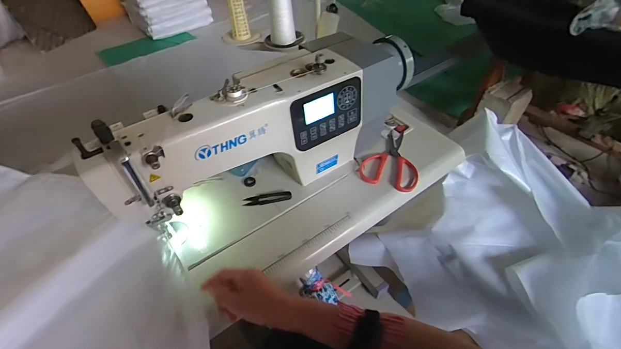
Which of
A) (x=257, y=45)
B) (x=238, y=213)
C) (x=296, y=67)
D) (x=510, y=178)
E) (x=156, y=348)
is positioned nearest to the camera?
(x=156, y=348)

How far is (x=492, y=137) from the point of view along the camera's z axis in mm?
809

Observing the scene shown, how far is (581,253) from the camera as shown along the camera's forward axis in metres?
0.725

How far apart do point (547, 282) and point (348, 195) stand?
477mm

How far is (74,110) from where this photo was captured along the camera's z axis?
230.8cm

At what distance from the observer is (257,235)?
0.565 metres

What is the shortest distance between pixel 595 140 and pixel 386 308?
3.734 feet

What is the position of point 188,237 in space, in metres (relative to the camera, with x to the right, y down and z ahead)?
(-0.230, 0.119, 0.596)

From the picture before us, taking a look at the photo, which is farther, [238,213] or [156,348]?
[238,213]

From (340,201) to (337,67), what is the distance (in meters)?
0.256

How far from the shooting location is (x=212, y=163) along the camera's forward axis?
0.498 m

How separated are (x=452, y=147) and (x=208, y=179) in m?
0.571

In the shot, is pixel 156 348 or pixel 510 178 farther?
pixel 510 178

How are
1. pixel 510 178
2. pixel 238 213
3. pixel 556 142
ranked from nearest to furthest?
1. pixel 238 213
2. pixel 510 178
3. pixel 556 142

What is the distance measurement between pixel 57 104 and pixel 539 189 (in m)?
2.871

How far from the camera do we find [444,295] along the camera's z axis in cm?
88.3

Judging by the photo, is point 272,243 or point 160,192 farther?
point 272,243

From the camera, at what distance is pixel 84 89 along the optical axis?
7.488 feet

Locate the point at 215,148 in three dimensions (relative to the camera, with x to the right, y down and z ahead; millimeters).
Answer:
(-146, -40, 483)

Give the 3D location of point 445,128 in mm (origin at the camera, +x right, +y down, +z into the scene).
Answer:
(805, -272, 1876)

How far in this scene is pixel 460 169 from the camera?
0.904 m

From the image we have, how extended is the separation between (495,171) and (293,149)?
1.894 ft

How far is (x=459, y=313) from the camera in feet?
2.845
